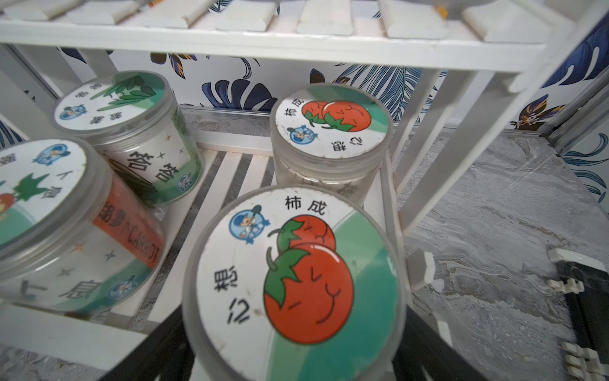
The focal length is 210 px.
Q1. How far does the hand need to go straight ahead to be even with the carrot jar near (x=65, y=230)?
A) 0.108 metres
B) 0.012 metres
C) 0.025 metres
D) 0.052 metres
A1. C)

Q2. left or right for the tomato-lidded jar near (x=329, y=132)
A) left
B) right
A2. B)

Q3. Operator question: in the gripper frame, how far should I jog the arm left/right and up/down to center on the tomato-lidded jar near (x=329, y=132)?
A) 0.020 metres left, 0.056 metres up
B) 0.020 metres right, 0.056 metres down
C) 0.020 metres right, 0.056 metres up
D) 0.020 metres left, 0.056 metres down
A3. C)

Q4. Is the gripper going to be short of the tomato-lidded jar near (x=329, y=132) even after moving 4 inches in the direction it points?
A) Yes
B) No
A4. B)

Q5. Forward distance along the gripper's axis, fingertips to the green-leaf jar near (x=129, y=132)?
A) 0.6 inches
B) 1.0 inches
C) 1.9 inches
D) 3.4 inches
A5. D)

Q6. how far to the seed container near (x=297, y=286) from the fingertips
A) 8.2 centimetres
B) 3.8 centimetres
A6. B)

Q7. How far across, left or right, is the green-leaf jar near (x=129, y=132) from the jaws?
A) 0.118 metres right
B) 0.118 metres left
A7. B)

